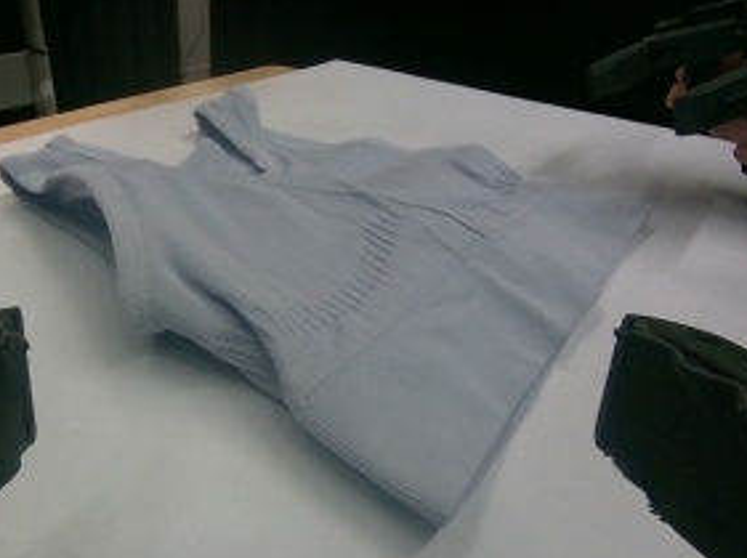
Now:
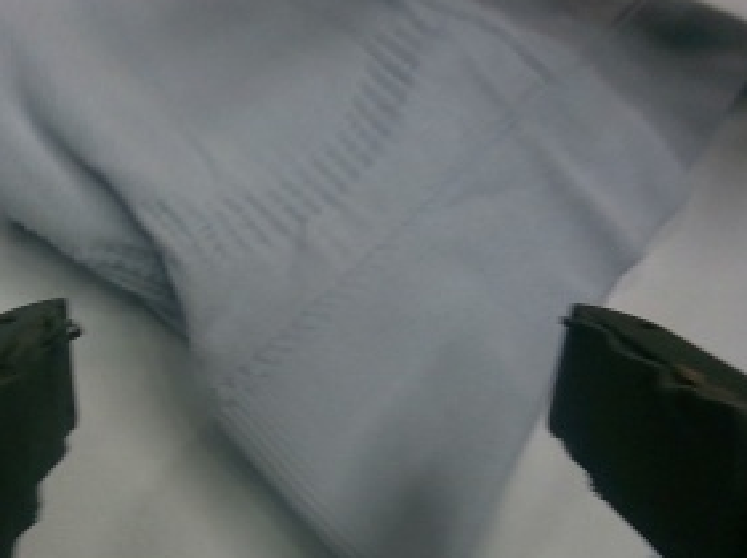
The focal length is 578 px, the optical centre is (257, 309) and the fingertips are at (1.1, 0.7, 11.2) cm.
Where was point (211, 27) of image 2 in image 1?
[269, 223]
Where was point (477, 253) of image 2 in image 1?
[451, 335]
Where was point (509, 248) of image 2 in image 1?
[472, 332]
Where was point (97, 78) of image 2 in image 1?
[210, 251]
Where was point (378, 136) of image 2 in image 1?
[378, 274]
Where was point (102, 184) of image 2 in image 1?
[221, 302]
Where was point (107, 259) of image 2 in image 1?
[225, 345]
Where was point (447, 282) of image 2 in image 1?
[434, 351]
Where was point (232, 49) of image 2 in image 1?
[283, 233]
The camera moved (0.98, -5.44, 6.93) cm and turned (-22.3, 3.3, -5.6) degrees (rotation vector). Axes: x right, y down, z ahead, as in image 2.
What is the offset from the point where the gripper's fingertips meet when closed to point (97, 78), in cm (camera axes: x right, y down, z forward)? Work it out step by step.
In image 1: (210, 251)
Lens distortion: small
Corrected for the turn = (210, 251) rotated by (22.3, -3.3, 5.6) degrees = (186, -7)
Parallax in x = 186 - 97 = 89 px
Pixels from centre = 186 - 257 = -71 px
Depth = (focal length * move right - pixels from centre * move ahead) / parallax = (578 * 0.98 - (-71) * 6.93) / 89 = (566.44 - (-492.03)) / 89 = 1058.47 / 89 = 11.9 cm
Right of the camera = (x - centre x) * depth / focal length = (97 - 257) * 11.9 / 578 = -3.3 cm
Down from the camera = (y - centre y) * depth / focal length = (78 - 309) * 11.9 / 578 = -4.8 cm
Offset = (right, down, depth) - fingertips = (-3.3, -4.8, 11.9) - (1.1, 0.7, 11.2) = (-4.4, -5.5, 0.7) cm
Would the fingertips close on that exact spot? no
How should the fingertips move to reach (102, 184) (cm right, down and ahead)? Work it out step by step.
In image 1: (221, 302)
Lens distortion: small
Corrected for the turn = (221, 302) rotated by (22.3, -3.3, 5.6) degrees = (195, 58)
Parallax in y = 58 - 184 = -126 px
Pixels from centre = 58 - 309 = -251 px
Depth = (focal length * move down - pixels from centre * move ahead) / parallax = (578 * (-5.44) - (-251) * 6.93) / (-126) = (-3144.32 - (-1739.43)) / (-126) = -1404.89 / (-126) = 11.1 cm
Right of the camera = (x - centre x) * depth / focal length = (102 - 257) * 11.1 / 578 = -3.0 cm
Down from the camera = (y - centre y) * depth / focal length = (184 - 309) * 11.1 / 578 = -2.4 cm
Offset = (right, down, depth) - fingertips = (-3.0, -2.4, 11.1) - (1.1, 0.7, 11.2) = (-4.1, -3.1, -0.1) cm
Would the fingertips close on that exact spot? no
